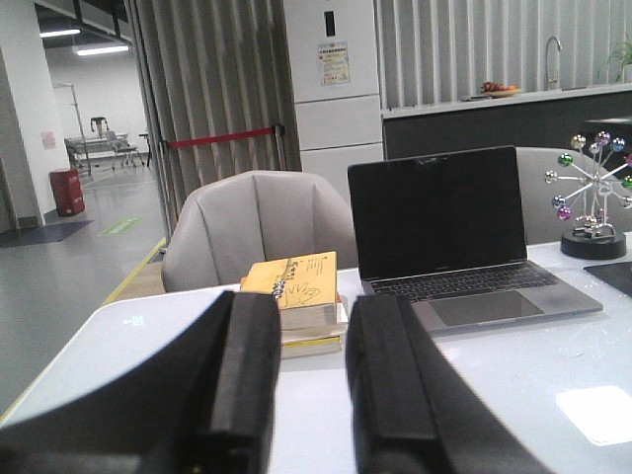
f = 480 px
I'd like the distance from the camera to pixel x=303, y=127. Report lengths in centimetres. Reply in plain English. The z-distance from the camera to pixel x=303, y=127 is 333.5 cm.
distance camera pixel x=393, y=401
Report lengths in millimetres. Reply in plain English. Pixel x=393, y=401 has a depth from the camera of 79 mm.
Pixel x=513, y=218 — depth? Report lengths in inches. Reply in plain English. From where the picture was taken, pixel x=513, y=218 is about 33.7 in away.
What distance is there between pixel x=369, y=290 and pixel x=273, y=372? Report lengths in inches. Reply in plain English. The estimated distance from pixel x=273, y=372 to pixel x=369, y=290 is 28.4 in.
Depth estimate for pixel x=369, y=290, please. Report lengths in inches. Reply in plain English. Along the camera's viewing axis, pixel x=369, y=290 is 31.5 in out.
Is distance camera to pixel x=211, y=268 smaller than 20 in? No.
